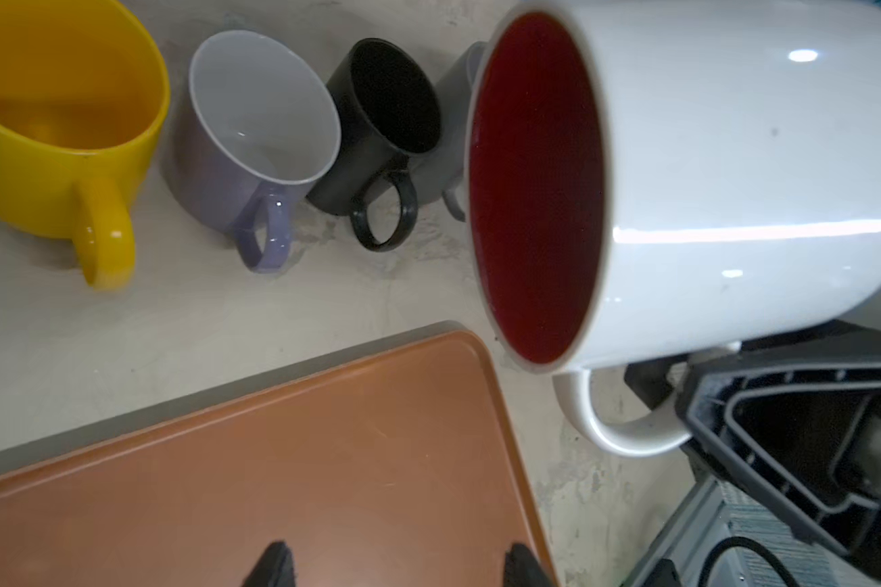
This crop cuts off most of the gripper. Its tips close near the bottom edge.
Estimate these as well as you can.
Question: The black mug seen at <387, 106>, left of the hand or right of it?
Answer: Confirmed: left.

Question: How far do the fingertips need to slide left or right to match up with the yellow mug seen at <44, 63>?
Answer: Something like 17.8 cm to the left.

Question: Which direction, up or down in its own view, must the hand go to point right at the black mug seen at <387, 106>?
Answer: The gripper should go up.

Question: Would moving the gripper 15 cm in its pointing direction leave it still before the yellow mug seen at <44, 63>? Answer yes or no.
Answer: Yes

Question: To aim straight at the yellow mug seen at <44, 63>, how far up or down in the gripper's own frame should the gripper travel?
Answer: Around 8.9 cm up, I think.

